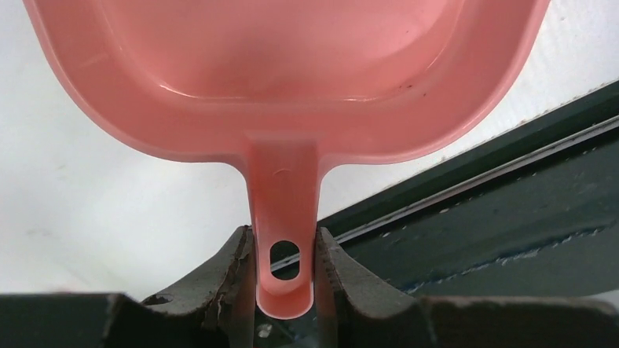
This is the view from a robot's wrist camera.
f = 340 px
Compared with the jaws, the dustpan is off to the left.
Measured along the approach axis, the fingertips are short of the dustpan by 0.04 m.
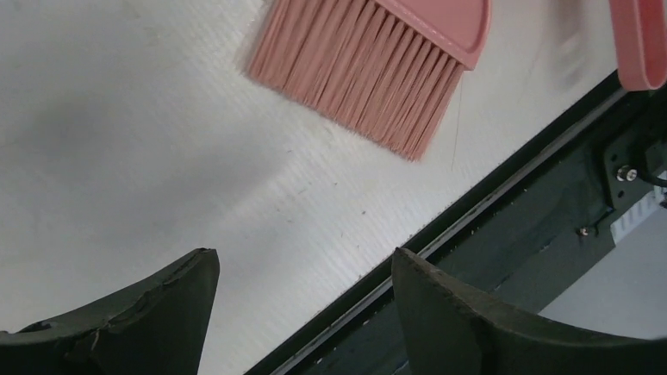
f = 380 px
Compared with the jaws, the hand brush is off to the right.
Measured along the approach axis, the fingertips are short of the hand brush by 0.11 m.
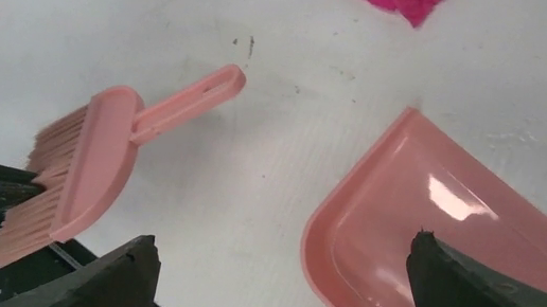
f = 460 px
Compared with the jaws, the pink dustpan @ column 419, row 186 is off to the right.
Measured along the approach axis, the fingertips are short of the pink dustpan @ column 419, row 186 by 0.10 m.
